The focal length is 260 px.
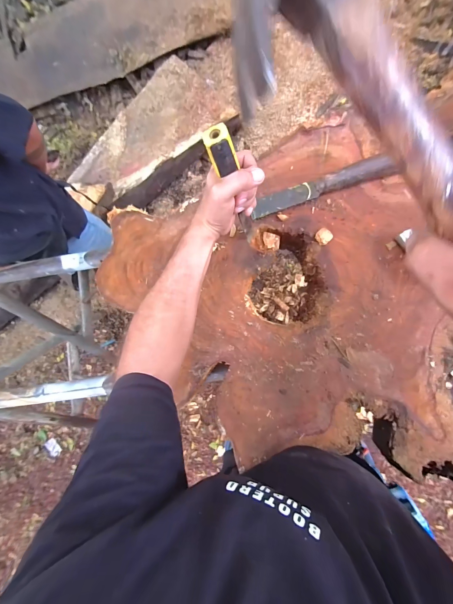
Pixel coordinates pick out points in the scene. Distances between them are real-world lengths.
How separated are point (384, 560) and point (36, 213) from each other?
3.002 feet

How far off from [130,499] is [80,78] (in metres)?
2.197

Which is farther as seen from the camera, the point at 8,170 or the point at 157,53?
the point at 157,53

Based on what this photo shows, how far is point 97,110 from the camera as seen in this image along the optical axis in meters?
1.637

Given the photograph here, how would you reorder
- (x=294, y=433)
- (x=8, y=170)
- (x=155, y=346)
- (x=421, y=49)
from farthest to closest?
(x=421, y=49) → (x=8, y=170) → (x=294, y=433) → (x=155, y=346)

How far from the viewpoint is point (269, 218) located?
0.527 m

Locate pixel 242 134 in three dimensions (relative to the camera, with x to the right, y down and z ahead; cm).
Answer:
(9.1, -95.8, 149.9)

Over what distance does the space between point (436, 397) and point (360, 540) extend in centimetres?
32.4

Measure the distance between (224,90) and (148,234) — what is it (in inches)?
58.38

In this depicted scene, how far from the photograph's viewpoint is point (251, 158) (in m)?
0.362

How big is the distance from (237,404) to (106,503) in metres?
0.321

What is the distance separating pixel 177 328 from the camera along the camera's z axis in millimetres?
366

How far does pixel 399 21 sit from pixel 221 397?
2100 mm

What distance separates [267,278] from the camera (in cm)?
143.0

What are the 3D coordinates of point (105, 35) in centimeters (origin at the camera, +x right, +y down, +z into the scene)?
(-69.1, -152.5, 149.8)

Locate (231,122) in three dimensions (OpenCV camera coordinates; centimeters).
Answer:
(2.5, -97.9, 142.8)

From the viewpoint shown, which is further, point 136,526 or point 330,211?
point 330,211

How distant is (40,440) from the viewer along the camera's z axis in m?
1.567

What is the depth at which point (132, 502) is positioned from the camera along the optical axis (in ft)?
0.697

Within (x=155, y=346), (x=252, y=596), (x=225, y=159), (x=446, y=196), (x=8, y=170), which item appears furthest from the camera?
(x=8, y=170)

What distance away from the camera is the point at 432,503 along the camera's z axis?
1.223 m

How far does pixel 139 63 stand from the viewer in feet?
5.016

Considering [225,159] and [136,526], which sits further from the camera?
[225,159]
